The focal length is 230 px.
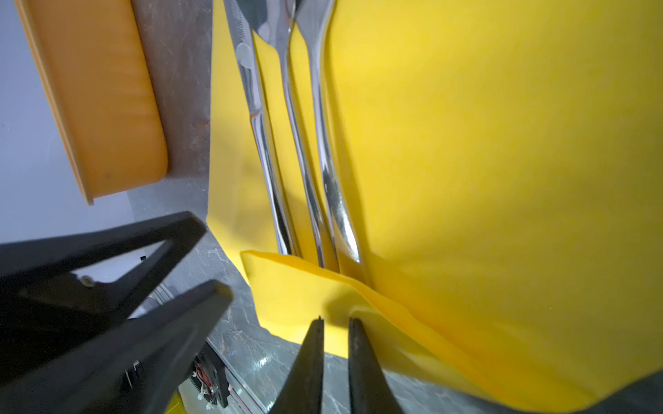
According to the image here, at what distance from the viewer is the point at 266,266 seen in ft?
0.349

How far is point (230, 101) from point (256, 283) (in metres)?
0.097

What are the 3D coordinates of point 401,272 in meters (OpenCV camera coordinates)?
(0.025, 0.025, 0.086)

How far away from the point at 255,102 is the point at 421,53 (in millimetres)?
82

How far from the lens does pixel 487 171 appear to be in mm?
62

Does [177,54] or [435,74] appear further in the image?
[177,54]

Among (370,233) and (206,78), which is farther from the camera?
(206,78)

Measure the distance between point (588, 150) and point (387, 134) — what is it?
0.047 meters

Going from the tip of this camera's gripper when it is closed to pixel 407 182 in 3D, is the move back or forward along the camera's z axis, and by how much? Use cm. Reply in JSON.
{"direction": "back", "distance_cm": 1.8}

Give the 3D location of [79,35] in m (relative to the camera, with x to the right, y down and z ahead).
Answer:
(-0.191, -0.115, 0.174)

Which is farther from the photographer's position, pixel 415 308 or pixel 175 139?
pixel 175 139

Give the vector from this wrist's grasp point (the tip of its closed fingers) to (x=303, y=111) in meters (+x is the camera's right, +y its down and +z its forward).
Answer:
(-0.012, -0.085, 0.005)

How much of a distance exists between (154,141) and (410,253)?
248 millimetres

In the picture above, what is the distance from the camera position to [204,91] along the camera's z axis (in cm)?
15.6

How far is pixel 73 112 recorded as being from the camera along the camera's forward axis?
0.566 ft

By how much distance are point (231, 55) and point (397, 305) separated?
0.140 m

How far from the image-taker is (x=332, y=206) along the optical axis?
95 millimetres

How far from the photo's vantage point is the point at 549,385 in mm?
64

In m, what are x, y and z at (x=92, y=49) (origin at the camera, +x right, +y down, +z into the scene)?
(-0.188, -0.108, 0.180)

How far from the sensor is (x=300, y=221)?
118 mm

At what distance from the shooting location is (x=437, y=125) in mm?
67

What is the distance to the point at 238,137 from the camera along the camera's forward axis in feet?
0.458

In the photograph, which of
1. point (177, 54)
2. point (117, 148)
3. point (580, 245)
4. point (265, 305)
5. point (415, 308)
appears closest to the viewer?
point (580, 245)

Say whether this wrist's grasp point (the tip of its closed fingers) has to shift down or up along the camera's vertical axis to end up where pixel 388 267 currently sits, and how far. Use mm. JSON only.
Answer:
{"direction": "up", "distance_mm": 26}

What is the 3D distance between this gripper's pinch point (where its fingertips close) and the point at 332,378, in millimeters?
62

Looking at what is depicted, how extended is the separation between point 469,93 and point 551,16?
19 millimetres

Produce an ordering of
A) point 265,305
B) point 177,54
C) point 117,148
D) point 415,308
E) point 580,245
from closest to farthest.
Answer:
point 580,245
point 415,308
point 265,305
point 177,54
point 117,148
